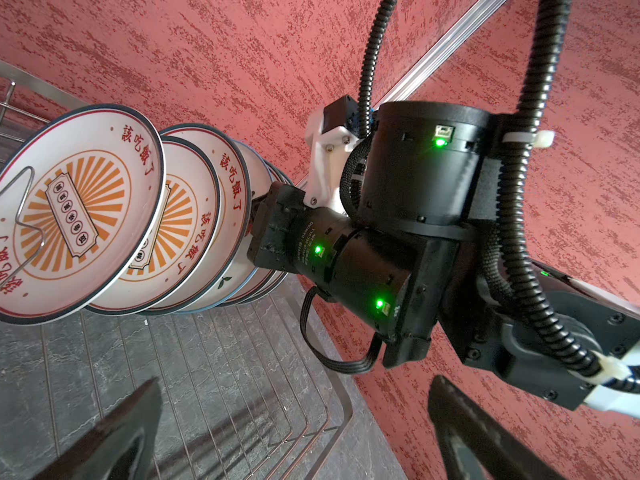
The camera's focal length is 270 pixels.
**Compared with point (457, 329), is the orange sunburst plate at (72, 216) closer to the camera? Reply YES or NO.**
NO

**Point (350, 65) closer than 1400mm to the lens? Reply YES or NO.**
YES

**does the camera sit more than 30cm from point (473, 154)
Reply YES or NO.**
NO

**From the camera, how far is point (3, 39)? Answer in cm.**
The camera is 27.5cm from point (3, 39).

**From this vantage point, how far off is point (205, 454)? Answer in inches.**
I'd say 10.6in.

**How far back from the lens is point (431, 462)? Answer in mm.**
Looks like 625mm.

